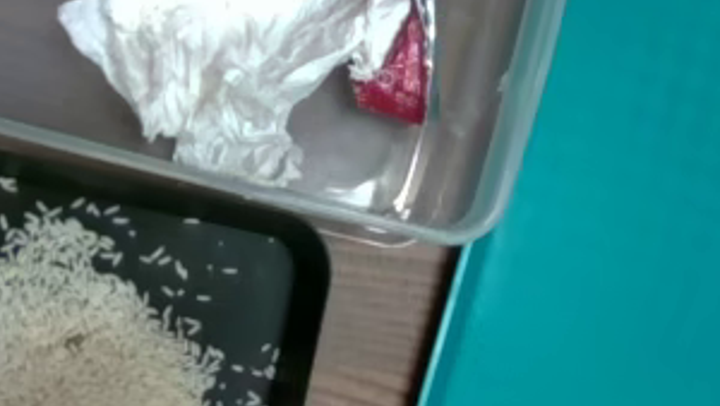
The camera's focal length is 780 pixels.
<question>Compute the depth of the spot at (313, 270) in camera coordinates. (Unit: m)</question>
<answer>0.358 m.</answer>
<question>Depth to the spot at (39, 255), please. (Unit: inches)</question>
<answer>13.3 in.</answer>
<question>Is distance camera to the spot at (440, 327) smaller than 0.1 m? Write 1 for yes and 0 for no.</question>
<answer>0</answer>
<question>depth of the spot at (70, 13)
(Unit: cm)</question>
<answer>32.4 cm.</answer>
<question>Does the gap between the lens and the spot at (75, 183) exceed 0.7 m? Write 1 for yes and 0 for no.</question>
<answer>0</answer>
